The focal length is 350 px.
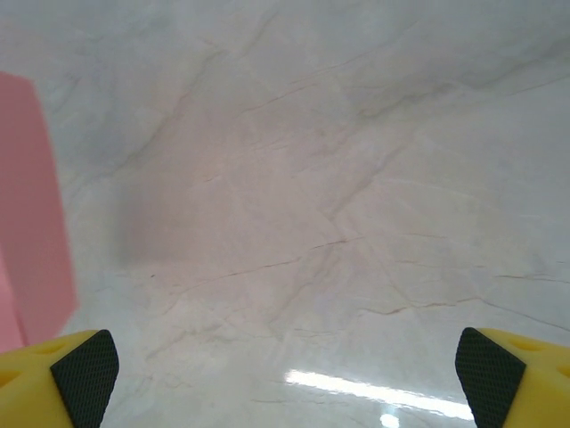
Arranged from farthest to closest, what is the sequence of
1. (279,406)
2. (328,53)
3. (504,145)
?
(279,406) > (328,53) > (504,145)

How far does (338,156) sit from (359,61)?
0.205 ft

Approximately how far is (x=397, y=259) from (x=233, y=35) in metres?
0.21

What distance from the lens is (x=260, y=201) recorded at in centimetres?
26.6

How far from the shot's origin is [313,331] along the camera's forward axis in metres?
0.24

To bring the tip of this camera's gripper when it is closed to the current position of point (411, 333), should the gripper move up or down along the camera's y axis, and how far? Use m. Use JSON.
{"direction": "down", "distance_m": 0.037}

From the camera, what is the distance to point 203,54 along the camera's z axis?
11.60 inches

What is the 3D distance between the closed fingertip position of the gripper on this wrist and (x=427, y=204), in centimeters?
14.8

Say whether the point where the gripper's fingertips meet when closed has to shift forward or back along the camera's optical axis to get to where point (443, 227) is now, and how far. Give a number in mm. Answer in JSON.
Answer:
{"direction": "forward", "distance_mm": 109}

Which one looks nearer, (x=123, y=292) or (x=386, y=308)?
(x=386, y=308)

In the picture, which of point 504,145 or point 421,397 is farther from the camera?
point 421,397

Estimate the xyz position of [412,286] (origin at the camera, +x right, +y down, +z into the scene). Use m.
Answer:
(0.080, 0.043, 0.210)

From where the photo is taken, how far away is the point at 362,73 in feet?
0.74

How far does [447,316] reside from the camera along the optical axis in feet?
0.66

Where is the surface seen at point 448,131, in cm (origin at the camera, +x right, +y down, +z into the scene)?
(9.6, -4.8, 20.0)

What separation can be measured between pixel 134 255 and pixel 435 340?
0.28 meters

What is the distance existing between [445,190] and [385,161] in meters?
0.04

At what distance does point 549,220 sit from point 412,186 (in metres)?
0.07

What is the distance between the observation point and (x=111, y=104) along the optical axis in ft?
1.18

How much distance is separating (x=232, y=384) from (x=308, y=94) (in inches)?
9.17

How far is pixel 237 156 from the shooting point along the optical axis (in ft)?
0.91

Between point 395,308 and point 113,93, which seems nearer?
point 395,308

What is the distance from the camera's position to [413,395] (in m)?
0.21

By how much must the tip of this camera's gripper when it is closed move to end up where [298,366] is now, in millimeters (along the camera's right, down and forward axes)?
(11, 73, 158)

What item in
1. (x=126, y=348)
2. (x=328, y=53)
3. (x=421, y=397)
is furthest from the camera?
(x=126, y=348)

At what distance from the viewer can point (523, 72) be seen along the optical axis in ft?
0.59

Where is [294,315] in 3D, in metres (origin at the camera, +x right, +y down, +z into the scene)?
(0.010, 0.072, 0.253)
